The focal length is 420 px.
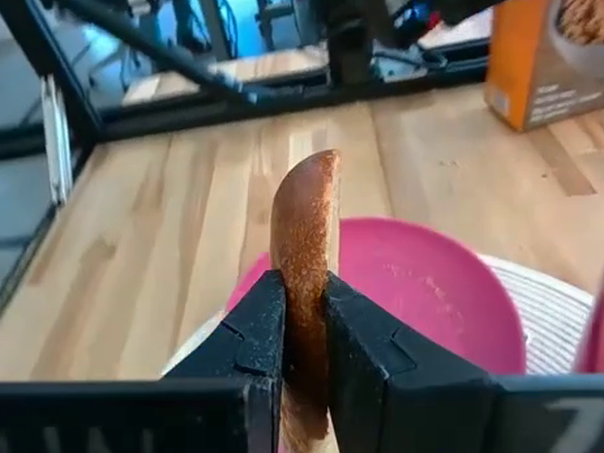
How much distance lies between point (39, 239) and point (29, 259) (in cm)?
3.0

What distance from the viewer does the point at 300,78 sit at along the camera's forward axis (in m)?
0.570

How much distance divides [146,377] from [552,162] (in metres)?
0.402

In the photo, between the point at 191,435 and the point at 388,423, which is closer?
the point at 191,435

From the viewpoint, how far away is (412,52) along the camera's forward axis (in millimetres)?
548

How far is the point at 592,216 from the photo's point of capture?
35.7 cm

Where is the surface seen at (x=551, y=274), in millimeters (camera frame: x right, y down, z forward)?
(182, 35, 325)

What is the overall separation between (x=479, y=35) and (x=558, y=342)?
1.566 feet

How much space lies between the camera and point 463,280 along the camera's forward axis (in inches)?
12.44

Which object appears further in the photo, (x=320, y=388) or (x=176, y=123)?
(x=176, y=123)

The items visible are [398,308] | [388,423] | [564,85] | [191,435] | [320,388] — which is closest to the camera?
[191,435]

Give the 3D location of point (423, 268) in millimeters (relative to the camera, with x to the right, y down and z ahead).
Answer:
(93, 32, 336)

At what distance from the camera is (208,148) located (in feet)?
1.745

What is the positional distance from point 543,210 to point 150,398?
0.400 metres

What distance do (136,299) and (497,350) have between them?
28.9cm

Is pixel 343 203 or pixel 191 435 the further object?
pixel 343 203

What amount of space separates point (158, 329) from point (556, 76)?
422 mm

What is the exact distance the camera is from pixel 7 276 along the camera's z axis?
425 mm

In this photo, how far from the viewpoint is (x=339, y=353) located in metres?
0.080

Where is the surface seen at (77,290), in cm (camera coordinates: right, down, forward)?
(-21.7, 6.2, 39.2)

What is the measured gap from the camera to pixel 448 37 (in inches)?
24.52

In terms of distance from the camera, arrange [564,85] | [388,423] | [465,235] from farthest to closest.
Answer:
[564,85] > [465,235] > [388,423]

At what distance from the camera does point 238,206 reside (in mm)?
440
